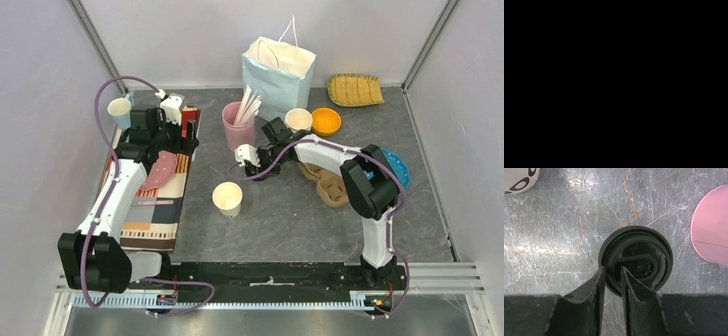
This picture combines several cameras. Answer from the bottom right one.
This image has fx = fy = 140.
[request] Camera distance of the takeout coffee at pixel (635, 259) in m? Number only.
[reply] 0.152
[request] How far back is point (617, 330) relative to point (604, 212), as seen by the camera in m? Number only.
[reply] 0.036
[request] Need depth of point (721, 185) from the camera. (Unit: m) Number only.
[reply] 0.180
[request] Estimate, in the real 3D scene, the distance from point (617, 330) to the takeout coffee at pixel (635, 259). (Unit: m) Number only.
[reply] 0.116
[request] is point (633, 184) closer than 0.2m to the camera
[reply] yep
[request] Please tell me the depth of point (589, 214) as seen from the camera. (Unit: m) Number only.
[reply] 0.161
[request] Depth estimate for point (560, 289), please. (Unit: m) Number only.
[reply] 0.174
